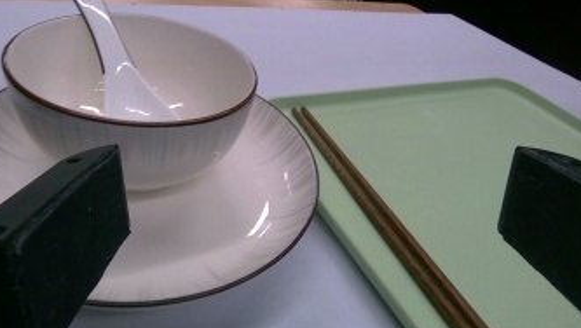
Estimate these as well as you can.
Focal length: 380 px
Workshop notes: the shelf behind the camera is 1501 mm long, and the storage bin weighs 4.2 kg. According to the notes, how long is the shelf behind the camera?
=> The shelf behind the camera is 1501 mm long.
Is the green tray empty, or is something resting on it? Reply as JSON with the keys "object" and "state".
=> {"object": "green tray", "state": "chopsticks resting on it"}
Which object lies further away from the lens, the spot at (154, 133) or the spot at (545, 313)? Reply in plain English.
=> Ranking the spot at (154, 133) and the spot at (545, 313) by depth, the farther comes out as the spot at (545, 313).
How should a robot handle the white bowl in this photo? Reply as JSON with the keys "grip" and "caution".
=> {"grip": "hold the rim gently but firmly and keep it level", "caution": "it may be breakable, and the spoon inside could slide out"}
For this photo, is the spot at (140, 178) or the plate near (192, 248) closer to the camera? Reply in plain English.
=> Of the plate near (192, 248) and the spot at (140, 178), the one nearer the lens is the spot at (140, 178).
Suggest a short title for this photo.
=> Tableware on a pale surface
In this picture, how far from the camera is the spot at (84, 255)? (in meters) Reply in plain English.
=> The spot at (84, 255) sits 0.070 meters from the camera.
